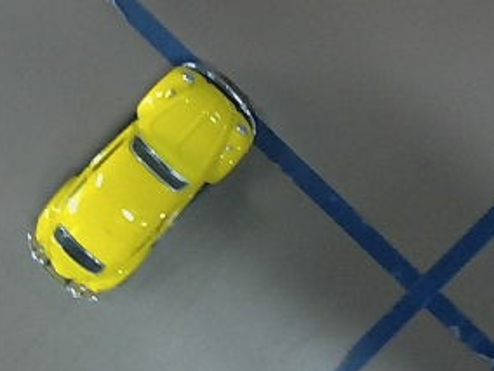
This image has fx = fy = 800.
To pick up the yellow beetle car, how wide is it across, in cm? No need to be exact. Tell me briefly.
4 centimeters or so.
Quick question, how long is the yellow beetle car, in cm? No need to be exact. Tell me briefly.
Roughly 10 centimeters at its longest.
